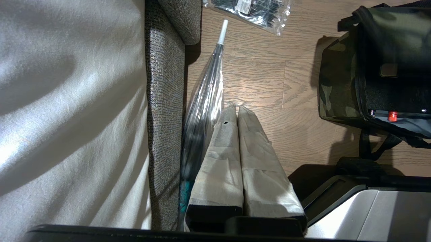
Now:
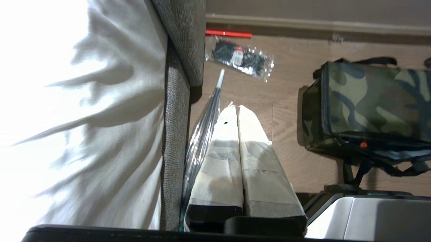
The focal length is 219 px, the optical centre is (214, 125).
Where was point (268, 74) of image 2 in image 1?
[282, 25]
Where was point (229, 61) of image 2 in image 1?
[233, 8]
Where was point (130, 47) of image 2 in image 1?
[56, 21]
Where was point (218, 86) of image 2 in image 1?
[220, 42]
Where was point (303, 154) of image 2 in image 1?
[316, 123]
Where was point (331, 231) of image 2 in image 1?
[347, 226]
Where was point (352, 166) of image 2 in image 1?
[370, 136]
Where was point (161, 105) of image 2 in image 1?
[140, 90]
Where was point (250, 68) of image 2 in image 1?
[260, 17]
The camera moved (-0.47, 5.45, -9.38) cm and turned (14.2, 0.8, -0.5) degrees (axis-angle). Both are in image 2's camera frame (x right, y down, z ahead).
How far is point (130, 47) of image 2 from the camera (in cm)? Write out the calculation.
Same point in image 1: (56, 21)
Lens distortion: small
Corrected for the turn = (56, 21) rotated by (-14.2, -0.8, 0.5) degrees = (65, 80)
Shift in x = 65 − 130 = -65 px
Pixels from centre = 65 − 214 = -149 px
Depth = (focal length × move right − pixels from centre × move ahead) / shift = (219 × (-0.47) − (-149) × (-9.38)) / (-65) = (-102.93 − 1397.62) / (-65) = -1500.55 / (-65) = 23.1 cm
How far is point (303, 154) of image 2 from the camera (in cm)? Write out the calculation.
Same point in image 1: (316, 123)
Lens distortion: small
Corrected for the turn = (316, 123) rotated by (-14.2, -0.8, 0.5) degrees = (315, 179)
Shift in y = 179 − 154 = 25 px
Pixels from centre = 179 − 125 = 54 px
Depth = (focal length × move down − pixels from centre × move ahead) / shift = (219 × 5.45 − 54 × (-9.38)) / 25 = (1193.55 − (-506.52)) / 25 = 1700.07 / 25 = 68.0 cm
